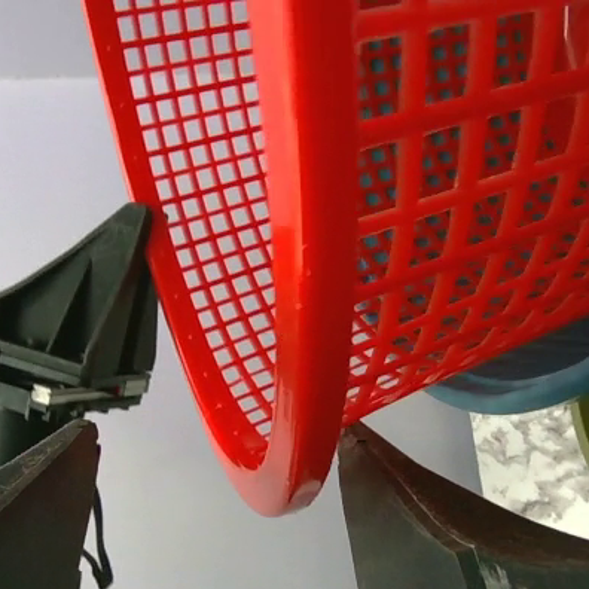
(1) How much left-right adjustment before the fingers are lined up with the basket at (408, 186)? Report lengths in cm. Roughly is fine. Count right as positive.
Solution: 3
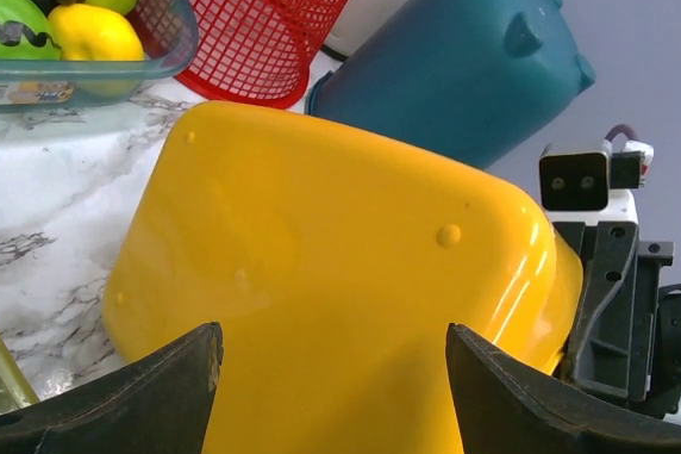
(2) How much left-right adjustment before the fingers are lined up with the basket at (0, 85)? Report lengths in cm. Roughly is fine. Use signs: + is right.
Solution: -24
